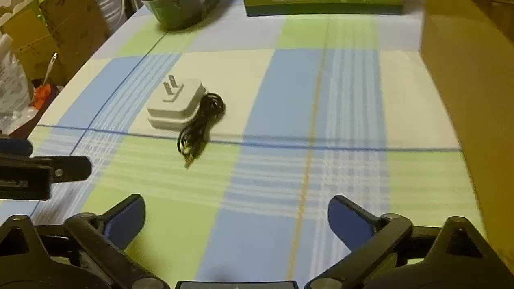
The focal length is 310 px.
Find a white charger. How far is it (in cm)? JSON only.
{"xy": [172, 103], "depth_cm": 33.1}
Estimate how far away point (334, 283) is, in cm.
5.8
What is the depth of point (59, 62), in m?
1.018
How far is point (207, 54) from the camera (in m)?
0.448
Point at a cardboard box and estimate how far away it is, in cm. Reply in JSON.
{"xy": [473, 50], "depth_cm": 19.6}
